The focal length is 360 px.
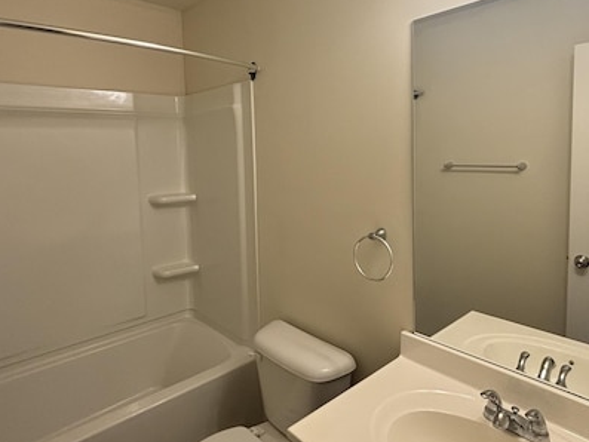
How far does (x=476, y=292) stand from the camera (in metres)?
1.16

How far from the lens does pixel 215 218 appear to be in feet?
6.90

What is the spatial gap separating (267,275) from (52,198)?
1.17m

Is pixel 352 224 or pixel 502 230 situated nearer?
pixel 502 230

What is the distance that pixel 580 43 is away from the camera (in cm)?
86

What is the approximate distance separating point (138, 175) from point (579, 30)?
204 centimetres

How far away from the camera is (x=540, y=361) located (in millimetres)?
1029

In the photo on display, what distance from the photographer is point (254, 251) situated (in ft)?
6.24

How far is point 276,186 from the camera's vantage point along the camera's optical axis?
5.57 feet

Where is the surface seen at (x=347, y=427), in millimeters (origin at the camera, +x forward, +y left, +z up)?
(948, -125, -488)

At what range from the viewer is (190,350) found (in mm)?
2241

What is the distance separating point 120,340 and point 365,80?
75.8 inches

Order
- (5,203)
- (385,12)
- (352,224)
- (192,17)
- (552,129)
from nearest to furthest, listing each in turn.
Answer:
(552,129) → (385,12) → (352,224) → (5,203) → (192,17)

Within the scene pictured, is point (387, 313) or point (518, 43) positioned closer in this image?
point (518, 43)

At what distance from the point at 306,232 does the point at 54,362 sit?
4.85 feet

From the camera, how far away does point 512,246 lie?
42.0 inches

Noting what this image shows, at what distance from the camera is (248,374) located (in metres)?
1.86

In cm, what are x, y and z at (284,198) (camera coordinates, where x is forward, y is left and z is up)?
(167, 5, 12)

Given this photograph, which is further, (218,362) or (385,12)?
(218,362)

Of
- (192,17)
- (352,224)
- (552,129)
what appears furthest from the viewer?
(192,17)

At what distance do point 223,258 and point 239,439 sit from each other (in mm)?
908

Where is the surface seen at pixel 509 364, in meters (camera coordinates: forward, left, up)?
(1.07, -0.59, -0.38)

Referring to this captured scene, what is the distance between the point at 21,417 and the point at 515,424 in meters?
2.07
